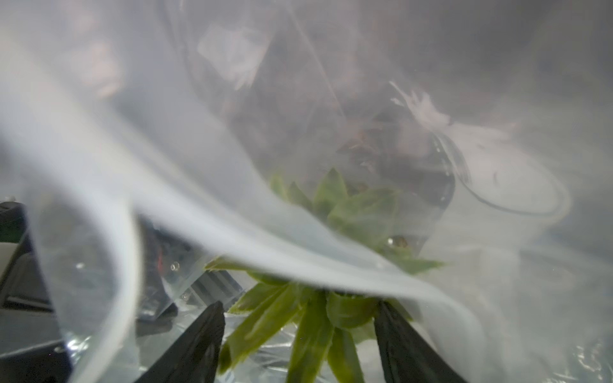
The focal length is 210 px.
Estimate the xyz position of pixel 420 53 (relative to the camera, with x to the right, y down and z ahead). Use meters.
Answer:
(0.141, -0.151, 0.252)

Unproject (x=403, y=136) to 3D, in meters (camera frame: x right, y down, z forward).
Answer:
(0.123, -0.061, 0.257)

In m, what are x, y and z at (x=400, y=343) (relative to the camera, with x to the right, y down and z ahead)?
(0.034, 0.049, 0.073)

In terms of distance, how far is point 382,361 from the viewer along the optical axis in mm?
86

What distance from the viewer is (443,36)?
0.800ft

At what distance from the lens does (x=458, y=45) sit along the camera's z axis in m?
0.24

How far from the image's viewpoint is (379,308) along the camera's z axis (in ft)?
0.30

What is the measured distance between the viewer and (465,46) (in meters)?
0.24

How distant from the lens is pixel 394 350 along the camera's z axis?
77 mm

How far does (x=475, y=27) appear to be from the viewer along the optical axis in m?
0.23

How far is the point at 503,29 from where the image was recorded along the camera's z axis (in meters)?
0.22

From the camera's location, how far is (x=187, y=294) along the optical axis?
366mm
